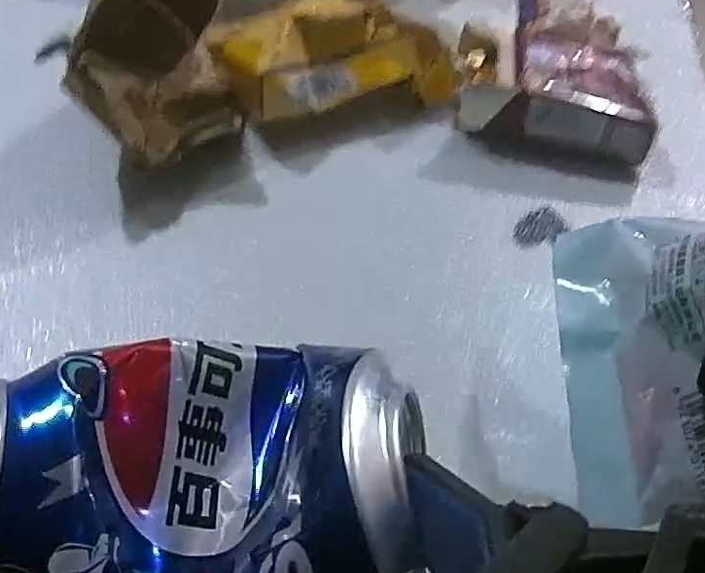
**Question:** Is it the spot at pixel (73, 424) or the spot at pixel (137, 132) that's farther from the camera?
**Answer:** the spot at pixel (137, 132)

**Question:** Could you figure out which of the spot at pixel (677, 357) and the spot at pixel (263, 511) is farther away?
**Answer:** The spot at pixel (677, 357) is the more distant one.

**Question:** Camera distance of the spot at pixel (685, 555) (inches)?
**Answer:** Maybe 3.2in.

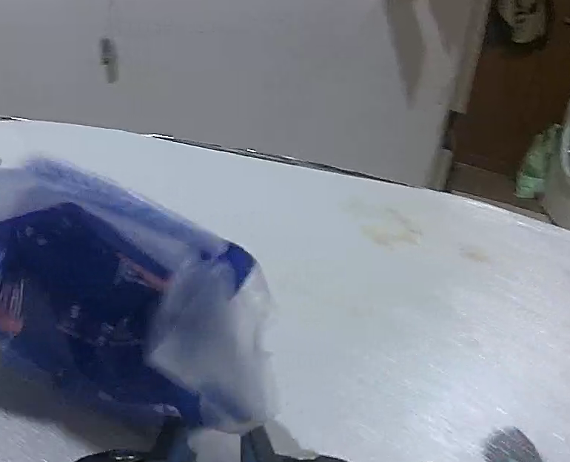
**Question:** Is it the spot at pixel (500, 379) or the spot at pixel (54, 431) that's farther from the camera?
**Answer:** the spot at pixel (500, 379)

**Question:** Could you figure out which of the spot at pixel (523, 449) and the spot at pixel (385, 201) is farther away?
**Answer:** The spot at pixel (385, 201) is the more distant one.

**Question:** Camera distance of the spot at pixel (282, 123) (inches)?
**Answer:** Maybe 36.8in.

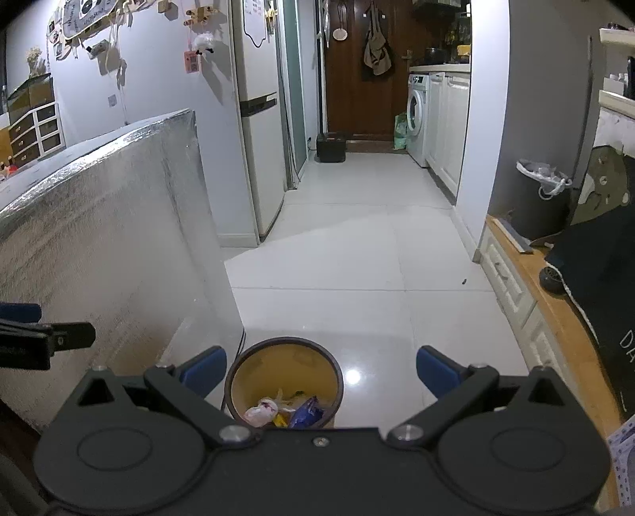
**Question:** Is it the spot at pixel (411, 99) or the spot at pixel (174, 181) that's farther from the camera?
**Answer:** the spot at pixel (411, 99)

**Question:** Could you figure out which of the spot at pixel (443, 52) and the spot at pixel (508, 212) is farther away?
**Answer:** The spot at pixel (443, 52) is the more distant one.

**Question:** Camera distance of the spot at pixel (443, 331) (inches)?
**Answer:** Maybe 39.0in.

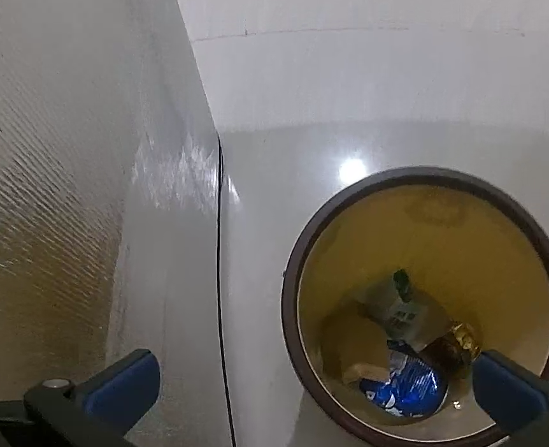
**Question:** Is it the spot at pixel (446, 423) or the spot at pixel (35, 417) that's farther from the camera?
**Answer:** the spot at pixel (446, 423)

**Question:** Could you figure out which of the spot at pixel (64, 321) and the spot at pixel (14, 74) is farther away?
**Answer:** The spot at pixel (64, 321) is the more distant one.

**Question:** Camera distance of the spot at pixel (14, 161) (inches)?
**Answer:** Maybe 7.1in.

